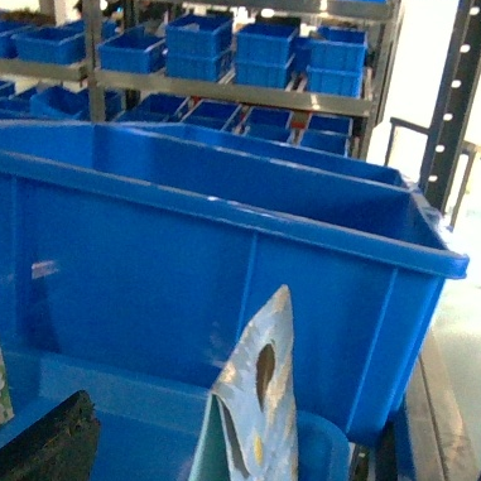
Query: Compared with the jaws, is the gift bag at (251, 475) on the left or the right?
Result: Left!
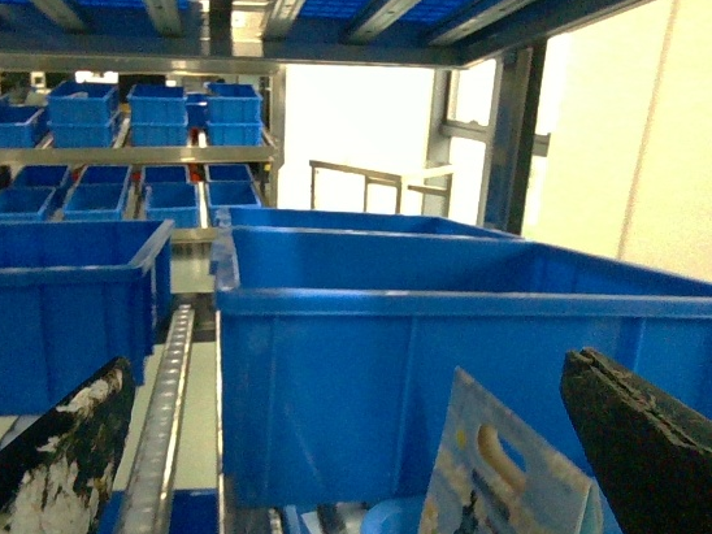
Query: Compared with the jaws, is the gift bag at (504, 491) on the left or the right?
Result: Right!
